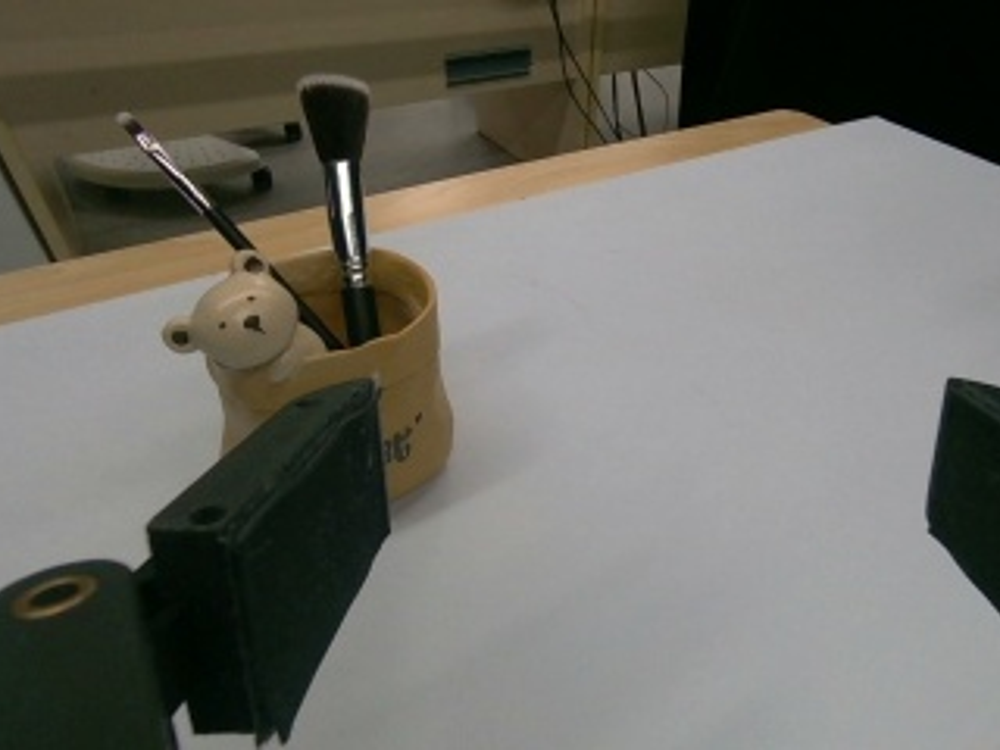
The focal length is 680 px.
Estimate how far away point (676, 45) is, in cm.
177.1
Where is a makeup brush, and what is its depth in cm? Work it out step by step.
Position in the image: (335, 95)
Edges: (332, 75), (344, 318)
Size in the image = sqrt((344 - 332)**2 + (318 - 75)**2) = 243 px
Actual size ~ 8.6 cm
Depth = focal length * actual size / size in the image = 680 * 8.6 / 243 = 24.1 cm
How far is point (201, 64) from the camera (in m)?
1.209
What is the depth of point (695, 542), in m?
0.257
